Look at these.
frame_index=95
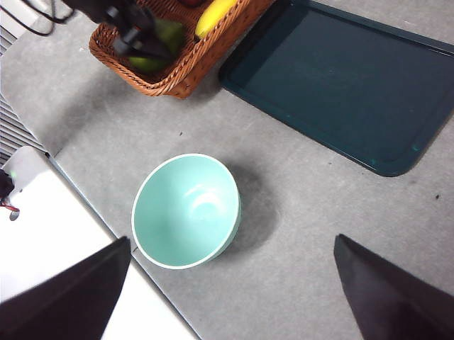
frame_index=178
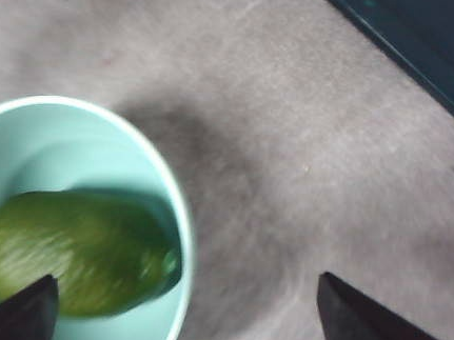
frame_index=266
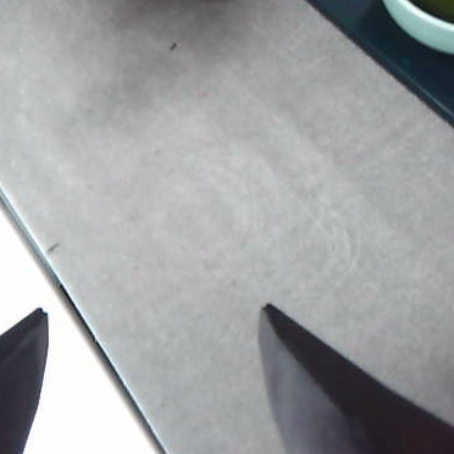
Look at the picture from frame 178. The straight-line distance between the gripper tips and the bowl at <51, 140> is 4.6 inches.
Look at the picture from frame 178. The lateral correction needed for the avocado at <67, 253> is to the left.
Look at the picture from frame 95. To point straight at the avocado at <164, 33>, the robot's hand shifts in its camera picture up.
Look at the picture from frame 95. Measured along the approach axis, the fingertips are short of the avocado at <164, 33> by 15.2 inches.
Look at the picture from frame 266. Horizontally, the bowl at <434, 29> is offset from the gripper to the right.
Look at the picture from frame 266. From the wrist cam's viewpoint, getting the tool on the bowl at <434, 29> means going up.
